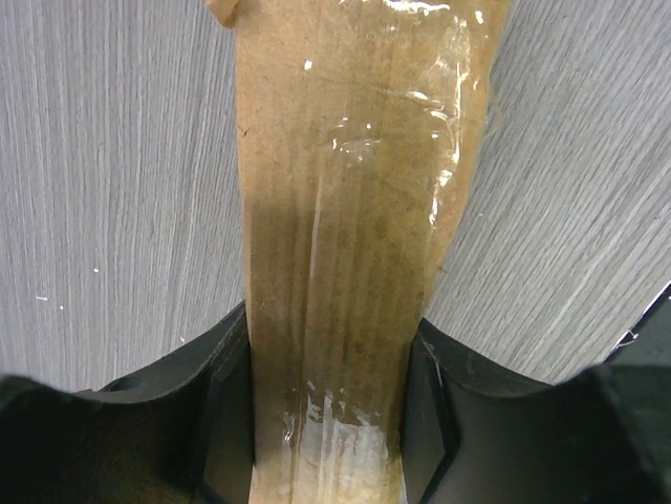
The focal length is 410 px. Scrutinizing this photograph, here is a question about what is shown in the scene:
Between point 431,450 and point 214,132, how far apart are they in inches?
7.06

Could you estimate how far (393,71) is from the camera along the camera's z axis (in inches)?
3.17

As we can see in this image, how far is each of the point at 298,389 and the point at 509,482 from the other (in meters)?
0.06

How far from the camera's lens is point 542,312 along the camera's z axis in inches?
7.54

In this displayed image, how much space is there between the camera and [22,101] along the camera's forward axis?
0.23 meters

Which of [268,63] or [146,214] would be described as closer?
[268,63]

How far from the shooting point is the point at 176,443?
0.209 ft

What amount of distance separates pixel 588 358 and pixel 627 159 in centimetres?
9.4

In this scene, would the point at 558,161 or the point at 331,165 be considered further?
the point at 558,161

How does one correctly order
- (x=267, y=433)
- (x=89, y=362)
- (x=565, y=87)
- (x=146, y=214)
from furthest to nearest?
(x=89, y=362) → (x=146, y=214) → (x=565, y=87) → (x=267, y=433)

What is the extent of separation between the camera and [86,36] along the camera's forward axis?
8.11 inches

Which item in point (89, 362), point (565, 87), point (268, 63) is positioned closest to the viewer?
point (268, 63)

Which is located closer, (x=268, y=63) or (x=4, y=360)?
(x=268, y=63)

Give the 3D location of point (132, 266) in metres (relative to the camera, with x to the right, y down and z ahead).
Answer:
(-0.128, 0.007, 0.258)

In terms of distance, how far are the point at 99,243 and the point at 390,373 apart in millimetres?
230

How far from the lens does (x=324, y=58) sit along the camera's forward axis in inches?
3.14

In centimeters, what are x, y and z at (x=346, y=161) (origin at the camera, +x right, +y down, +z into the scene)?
(0.2, -2.0, 8.7)

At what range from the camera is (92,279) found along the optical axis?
27.4 cm

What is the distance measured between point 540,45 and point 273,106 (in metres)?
0.12

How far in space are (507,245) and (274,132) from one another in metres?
0.14

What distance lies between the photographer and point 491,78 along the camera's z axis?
0.528 feet

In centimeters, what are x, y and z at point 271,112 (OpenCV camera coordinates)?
(-1.3, -2.9, 8.4)

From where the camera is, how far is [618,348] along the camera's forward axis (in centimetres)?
18.7
